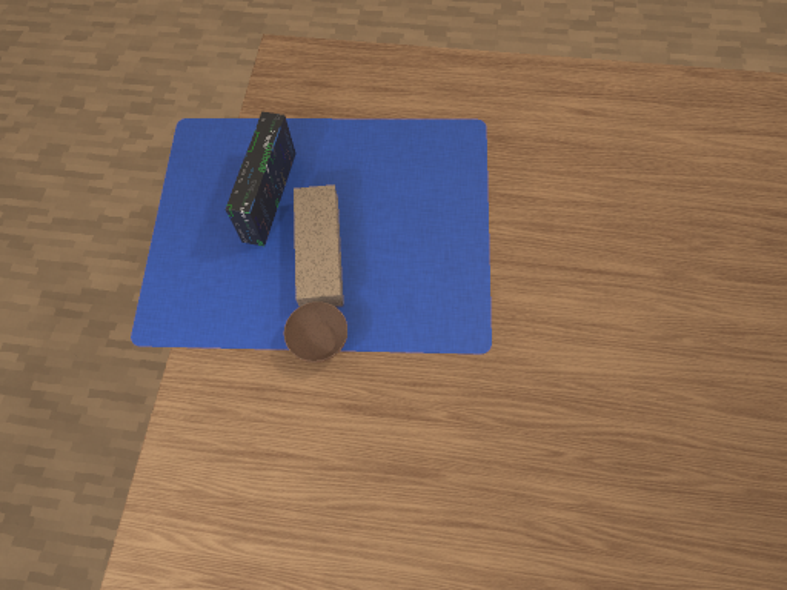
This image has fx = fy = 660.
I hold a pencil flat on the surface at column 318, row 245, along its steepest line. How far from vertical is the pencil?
90 degrees

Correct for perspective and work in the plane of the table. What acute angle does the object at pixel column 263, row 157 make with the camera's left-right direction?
78 degrees

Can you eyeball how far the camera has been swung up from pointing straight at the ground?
25 degrees

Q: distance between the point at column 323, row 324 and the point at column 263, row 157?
0.254 m

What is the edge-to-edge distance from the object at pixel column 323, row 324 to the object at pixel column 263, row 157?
0.131 m

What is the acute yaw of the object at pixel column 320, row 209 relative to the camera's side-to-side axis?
85 degrees

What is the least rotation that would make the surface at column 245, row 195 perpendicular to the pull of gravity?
1 degree

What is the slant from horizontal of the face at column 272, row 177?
90 degrees

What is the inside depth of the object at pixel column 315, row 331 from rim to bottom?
0.031 m

